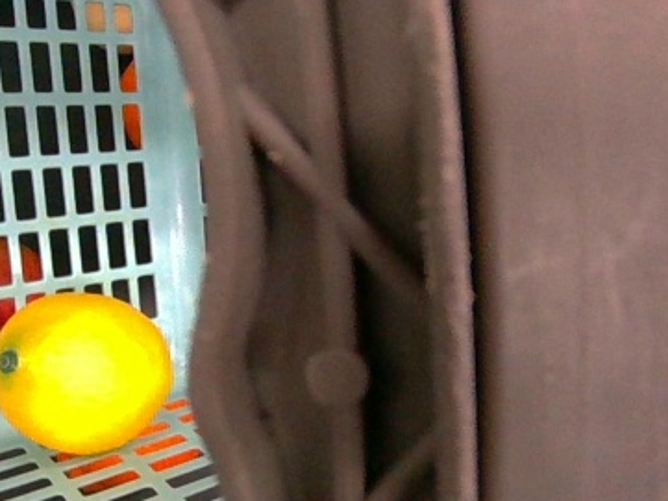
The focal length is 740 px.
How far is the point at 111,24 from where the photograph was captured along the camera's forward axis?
317mm

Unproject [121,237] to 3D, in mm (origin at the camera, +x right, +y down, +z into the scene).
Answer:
(-96, -6, 326)

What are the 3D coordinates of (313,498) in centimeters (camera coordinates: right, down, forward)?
(-0.2, 2.5, 7.5)

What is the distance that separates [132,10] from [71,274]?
0.118 m

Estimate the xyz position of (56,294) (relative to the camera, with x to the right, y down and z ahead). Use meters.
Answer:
(-0.111, 0.018, 0.289)

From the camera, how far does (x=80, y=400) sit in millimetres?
267

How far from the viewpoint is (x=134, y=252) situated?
0.327m

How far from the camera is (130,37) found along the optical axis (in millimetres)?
320

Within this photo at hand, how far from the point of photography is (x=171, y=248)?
0.333 metres

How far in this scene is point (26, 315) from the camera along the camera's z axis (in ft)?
0.907

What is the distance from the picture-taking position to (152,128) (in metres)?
0.331

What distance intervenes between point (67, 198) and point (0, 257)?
39 millimetres

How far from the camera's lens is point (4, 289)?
295 millimetres

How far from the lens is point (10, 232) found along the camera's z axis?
300mm
